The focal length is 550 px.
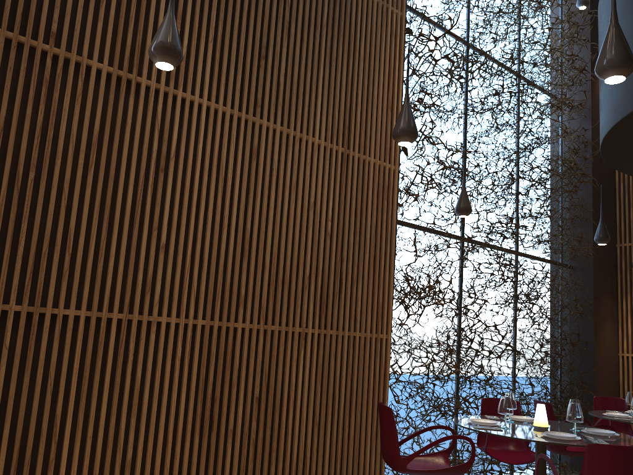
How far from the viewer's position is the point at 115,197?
432cm

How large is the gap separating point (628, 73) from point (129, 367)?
12.6 ft

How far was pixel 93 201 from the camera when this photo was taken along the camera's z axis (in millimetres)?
4212

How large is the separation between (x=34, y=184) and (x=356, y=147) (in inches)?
127

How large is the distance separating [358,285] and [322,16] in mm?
2878

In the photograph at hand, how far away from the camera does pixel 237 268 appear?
4.89m

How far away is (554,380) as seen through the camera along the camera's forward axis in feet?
29.3

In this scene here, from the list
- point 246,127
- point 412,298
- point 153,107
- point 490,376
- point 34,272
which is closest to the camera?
point 34,272

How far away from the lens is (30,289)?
3.89 metres

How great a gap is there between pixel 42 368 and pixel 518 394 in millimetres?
6771

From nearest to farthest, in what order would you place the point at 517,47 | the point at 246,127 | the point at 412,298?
the point at 246,127, the point at 412,298, the point at 517,47

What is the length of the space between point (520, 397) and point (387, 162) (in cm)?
436

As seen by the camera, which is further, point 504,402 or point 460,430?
point 460,430

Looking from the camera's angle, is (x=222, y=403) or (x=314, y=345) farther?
(x=314, y=345)

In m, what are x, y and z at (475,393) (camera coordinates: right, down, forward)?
(2.20, 1.95, 7.57)

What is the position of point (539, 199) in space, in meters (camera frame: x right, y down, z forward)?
(3.51, -0.83, 8.63)

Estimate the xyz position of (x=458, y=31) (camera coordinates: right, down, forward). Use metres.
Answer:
(2.10, -3.24, 8.07)

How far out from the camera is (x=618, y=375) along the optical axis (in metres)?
9.45

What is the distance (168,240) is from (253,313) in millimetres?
1019

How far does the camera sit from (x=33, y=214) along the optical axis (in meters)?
3.94

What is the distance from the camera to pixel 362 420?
18.7 ft

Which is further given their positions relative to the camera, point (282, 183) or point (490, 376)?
point (490, 376)

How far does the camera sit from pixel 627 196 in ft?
32.1
